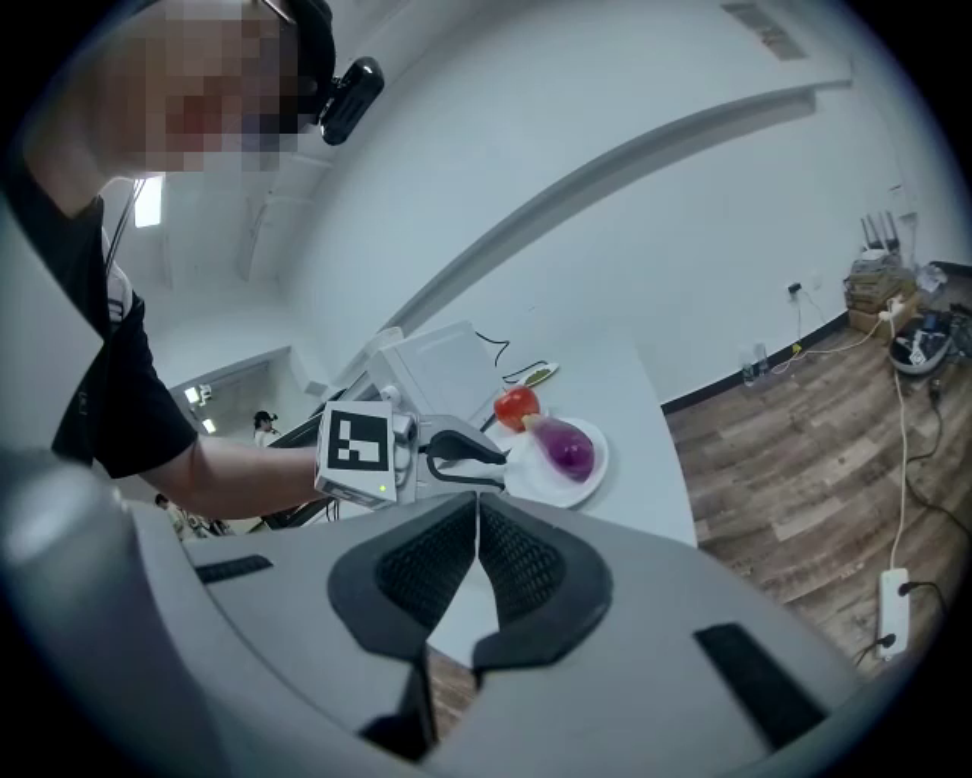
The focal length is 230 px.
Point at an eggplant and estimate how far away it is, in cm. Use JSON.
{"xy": [565, 449], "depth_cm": 21.1}
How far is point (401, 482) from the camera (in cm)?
20.1
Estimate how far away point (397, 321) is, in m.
1.842
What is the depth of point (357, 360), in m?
2.173
